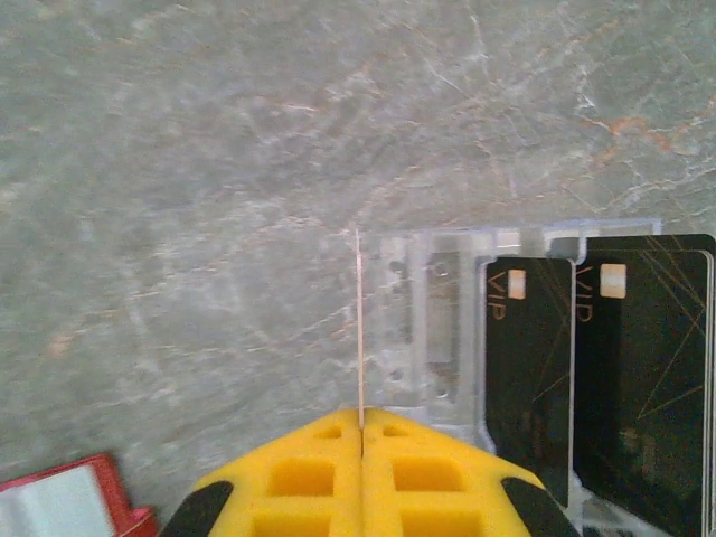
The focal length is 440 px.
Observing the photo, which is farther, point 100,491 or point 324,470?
point 100,491

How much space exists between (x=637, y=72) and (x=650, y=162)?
4.7cm

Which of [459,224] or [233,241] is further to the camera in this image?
[233,241]

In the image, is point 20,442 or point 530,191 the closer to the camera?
point 530,191

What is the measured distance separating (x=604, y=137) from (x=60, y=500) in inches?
15.81

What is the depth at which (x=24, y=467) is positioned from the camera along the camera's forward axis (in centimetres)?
29.4

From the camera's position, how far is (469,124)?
0.776 feet

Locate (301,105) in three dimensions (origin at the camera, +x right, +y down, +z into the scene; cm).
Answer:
(-3.5, -9.2, 25.1)

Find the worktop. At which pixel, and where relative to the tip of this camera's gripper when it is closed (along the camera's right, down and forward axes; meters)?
(168, 168), offset (-0.120, -0.094, 0.174)

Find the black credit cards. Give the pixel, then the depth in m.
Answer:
(628, 368), 0.138 m

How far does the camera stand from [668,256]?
0.13 meters

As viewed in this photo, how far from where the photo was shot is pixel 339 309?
253mm

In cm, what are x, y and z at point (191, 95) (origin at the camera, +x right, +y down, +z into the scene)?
(-10.3, -10.2, 26.2)

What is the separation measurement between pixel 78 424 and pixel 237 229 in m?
0.17

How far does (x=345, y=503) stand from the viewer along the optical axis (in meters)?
0.06

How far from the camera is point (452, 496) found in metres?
0.06

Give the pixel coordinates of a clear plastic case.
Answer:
[430,323]

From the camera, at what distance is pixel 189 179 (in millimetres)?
265

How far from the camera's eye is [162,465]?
276mm

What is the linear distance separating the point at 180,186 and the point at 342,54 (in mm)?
124
